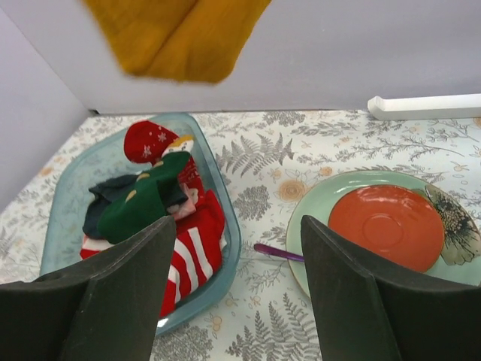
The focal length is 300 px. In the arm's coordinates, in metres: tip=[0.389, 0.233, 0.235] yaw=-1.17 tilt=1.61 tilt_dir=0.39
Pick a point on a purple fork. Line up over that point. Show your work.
Purple fork: pixel (259, 247)
Spot straight below the gripper: (304, 338)
Offset right in the image ~ -0.036 m
Offset up in the image ~ 0.095 m
Image right, in the arm's axes = (cos(yaw), sin(yaw)) = (cos(-1.17), sin(-1.17)) = (0.390, -0.921)
Image up, in the arm's axes = (-sin(yaw), cos(yaw)) = (0.921, 0.390)
Move = offset right * image right + offset up * image up = -0.036 * (0.390, -0.921) + 0.095 * (0.921, 0.390) = (0.073, 0.070) m
Target = tip + move = (0.389, 0.233) + (0.073, 0.070) = (0.462, 0.303) m
Length of the move = sqrt(0.073**2 + 0.070**2) = 0.101 m
Already lined up (within 0.02 m)? 0.101 >= 0.02, so no
